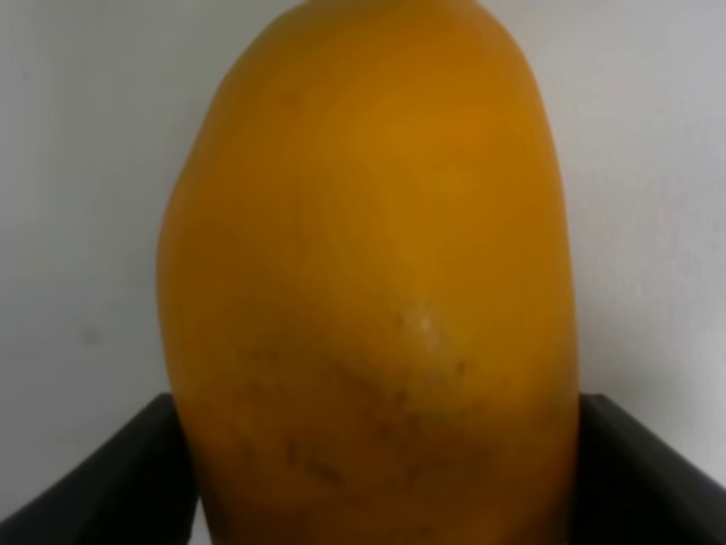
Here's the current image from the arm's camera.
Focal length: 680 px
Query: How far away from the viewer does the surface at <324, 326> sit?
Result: ~8.3 cm
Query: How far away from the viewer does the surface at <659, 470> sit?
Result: ~9.2 cm
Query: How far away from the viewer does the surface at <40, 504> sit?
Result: ~8.4 cm
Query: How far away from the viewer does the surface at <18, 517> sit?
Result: ~8.1 cm
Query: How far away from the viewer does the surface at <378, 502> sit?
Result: ~8.5 cm
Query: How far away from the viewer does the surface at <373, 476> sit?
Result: ~8.5 cm
